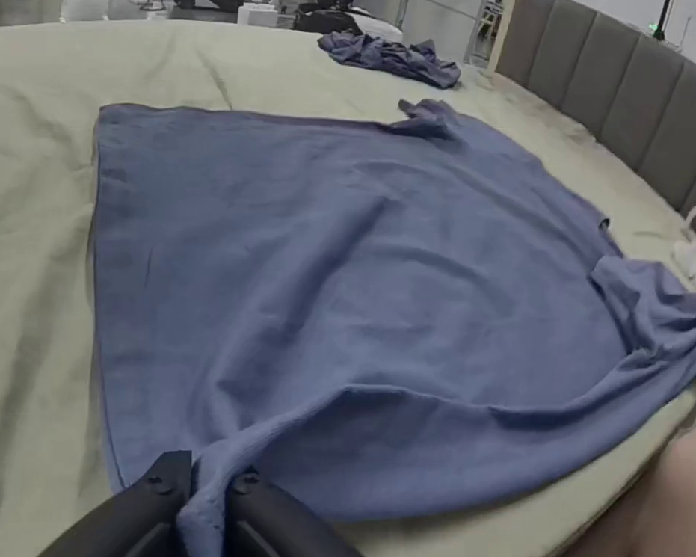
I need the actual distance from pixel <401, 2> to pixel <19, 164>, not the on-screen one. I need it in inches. 154.7in
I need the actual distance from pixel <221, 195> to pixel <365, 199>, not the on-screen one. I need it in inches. 5.3in
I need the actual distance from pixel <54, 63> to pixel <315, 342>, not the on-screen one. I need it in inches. 24.5in
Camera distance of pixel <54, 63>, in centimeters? 49.7cm
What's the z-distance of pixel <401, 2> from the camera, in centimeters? 333.6cm
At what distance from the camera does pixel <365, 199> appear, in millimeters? 400mm
